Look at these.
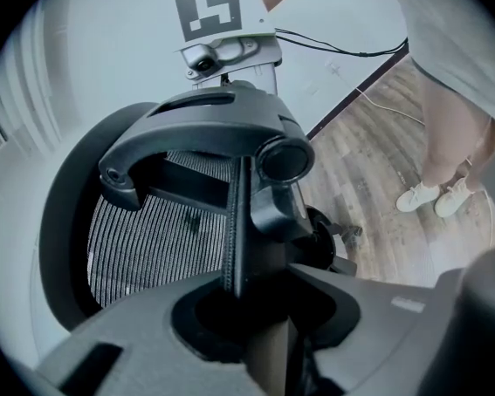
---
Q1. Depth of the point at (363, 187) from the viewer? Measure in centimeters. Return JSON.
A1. {"result_cm": 75.9}

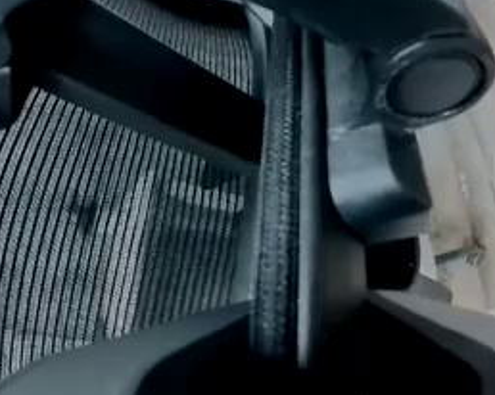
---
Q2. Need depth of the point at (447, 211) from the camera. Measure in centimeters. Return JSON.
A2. {"result_cm": 87.2}

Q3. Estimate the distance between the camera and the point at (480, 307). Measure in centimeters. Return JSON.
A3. {"result_cm": 72.1}

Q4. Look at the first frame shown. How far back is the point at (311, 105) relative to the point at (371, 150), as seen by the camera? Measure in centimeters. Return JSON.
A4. {"result_cm": 34.2}

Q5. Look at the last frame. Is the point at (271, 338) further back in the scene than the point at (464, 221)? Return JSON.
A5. {"result": false}

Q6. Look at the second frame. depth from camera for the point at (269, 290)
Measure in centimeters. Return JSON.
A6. {"result_cm": 6.9}

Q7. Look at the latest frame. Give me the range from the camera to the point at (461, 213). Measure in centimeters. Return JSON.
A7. {"result_cm": 82.6}

